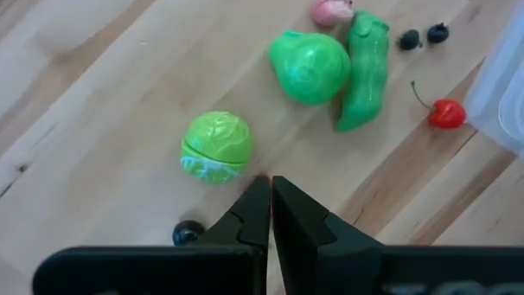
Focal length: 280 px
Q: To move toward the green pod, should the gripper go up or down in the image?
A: up
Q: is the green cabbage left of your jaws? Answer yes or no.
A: yes
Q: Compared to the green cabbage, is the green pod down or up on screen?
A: up
